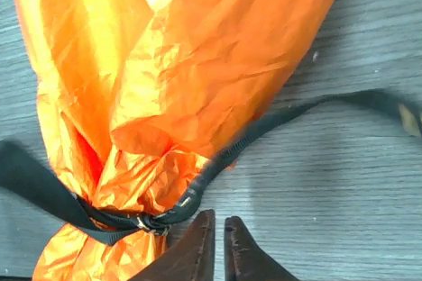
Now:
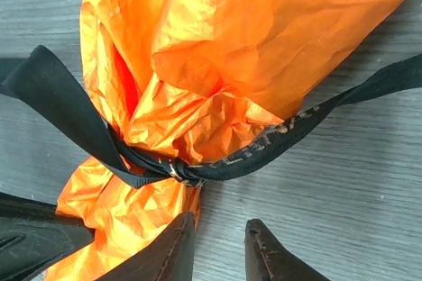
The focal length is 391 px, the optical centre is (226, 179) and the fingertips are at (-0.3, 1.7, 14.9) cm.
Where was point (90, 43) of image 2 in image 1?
[52, 128]
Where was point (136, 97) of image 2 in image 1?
[100, 168]
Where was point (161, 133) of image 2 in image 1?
[126, 193]
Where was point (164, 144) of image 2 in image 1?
[130, 203]
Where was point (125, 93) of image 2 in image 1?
[90, 165]
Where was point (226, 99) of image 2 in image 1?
[177, 155]
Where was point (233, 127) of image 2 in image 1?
[186, 178]
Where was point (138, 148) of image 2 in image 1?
[107, 209]
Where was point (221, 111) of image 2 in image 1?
[174, 166]
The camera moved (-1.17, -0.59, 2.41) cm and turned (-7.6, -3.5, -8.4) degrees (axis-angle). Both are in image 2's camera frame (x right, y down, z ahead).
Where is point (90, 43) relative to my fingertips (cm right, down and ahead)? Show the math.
Match in image 1: (52, 128)
Lens distortion: small
With the camera's turn undone = (52, 128) rotated by (7.6, 3.5, 8.4) degrees = (88, 52)
Disparity in y = 52 - 43 = 9 px, too small to triangulate
Depth by eye ≈ 14.9 cm
Right of the camera = (x - centre x) * depth / focal length = (90 - 226) * 14.9 / 391 = -5.2 cm
Down from the camera = (y - centre y) * depth / focal length = (43 - 179) * 14.9 / 391 = -5.2 cm
From the fingertips = (right, down, depth) - fingertips = (-5.2, -5.2, 14.9) - (-0.3, 1.7, 14.9) = (-4.9, -6.9, 0.0) cm
Between the fingers? no
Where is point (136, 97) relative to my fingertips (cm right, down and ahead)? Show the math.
Match in image 1: (100, 168)
Lens distortion: small
With the camera's turn undone = (100, 168) rotated by (7.6, 3.5, 8.4) degrees = (131, 100)
Disparity in x = 131 - 136 = -5 px, too small to triangulate
Depth by eye ≈ 14.7 cm
Right of the camera = (x - centre x) * depth / focal length = (136 - 226) * 14.7 / 391 = -3.4 cm
Down from the camera = (y - centre y) * depth / focal length = (97 - 179) * 14.7 / 391 = -3.1 cm
From the fingertips = (right, down, depth) - fingertips = (-3.4, -3.1, 14.7) - (-0.3, 1.7, 14.9) = (-3.1, -4.8, -0.2) cm
Between the fingers? no
